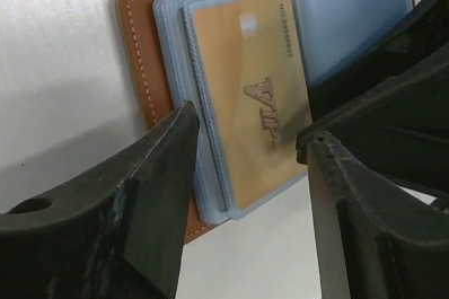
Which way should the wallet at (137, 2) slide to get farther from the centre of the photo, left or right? left
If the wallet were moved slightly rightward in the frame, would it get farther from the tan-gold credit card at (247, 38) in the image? no
